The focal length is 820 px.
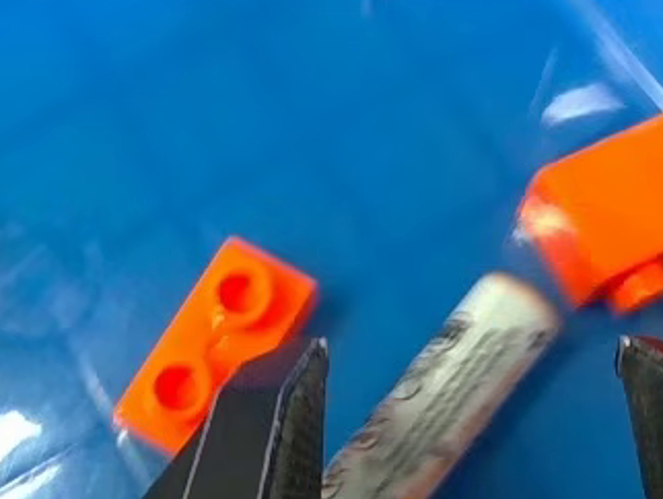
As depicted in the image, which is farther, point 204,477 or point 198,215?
point 198,215

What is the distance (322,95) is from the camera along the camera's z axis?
161mm

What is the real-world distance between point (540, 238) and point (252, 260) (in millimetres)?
51

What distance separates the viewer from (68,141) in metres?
0.158

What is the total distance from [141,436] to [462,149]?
0.257 ft

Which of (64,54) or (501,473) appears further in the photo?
(64,54)

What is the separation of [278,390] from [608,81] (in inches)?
4.29

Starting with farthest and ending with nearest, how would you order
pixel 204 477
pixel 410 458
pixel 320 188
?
pixel 320 188 → pixel 410 458 → pixel 204 477

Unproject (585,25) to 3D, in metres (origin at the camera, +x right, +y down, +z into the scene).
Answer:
(0.051, -0.045, 0.165)

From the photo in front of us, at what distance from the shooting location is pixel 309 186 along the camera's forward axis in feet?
0.503

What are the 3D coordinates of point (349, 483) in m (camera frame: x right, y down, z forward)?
(0.003, 0.035, 0.119)

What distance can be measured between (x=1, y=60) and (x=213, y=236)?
0.058 metres

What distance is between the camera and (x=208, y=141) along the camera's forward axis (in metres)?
0.157

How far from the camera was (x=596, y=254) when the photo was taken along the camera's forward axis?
127 millimetres

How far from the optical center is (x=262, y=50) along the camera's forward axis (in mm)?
165

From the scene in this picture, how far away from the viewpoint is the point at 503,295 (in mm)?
129

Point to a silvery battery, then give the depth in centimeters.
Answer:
[433, 421], 12.1 centimeters

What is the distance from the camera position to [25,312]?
144 millimetres
